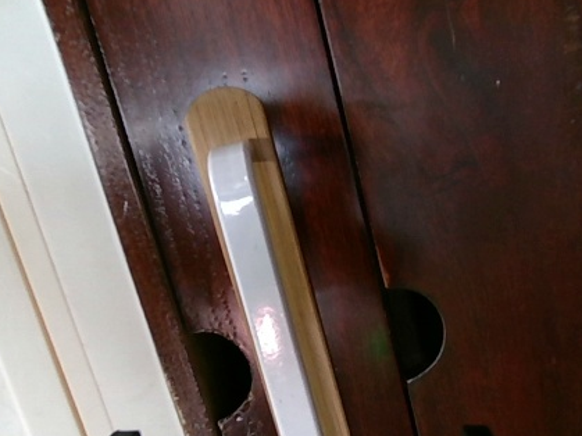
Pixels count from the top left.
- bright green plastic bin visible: no
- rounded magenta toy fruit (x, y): not in view
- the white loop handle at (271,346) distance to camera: 0.19 meters
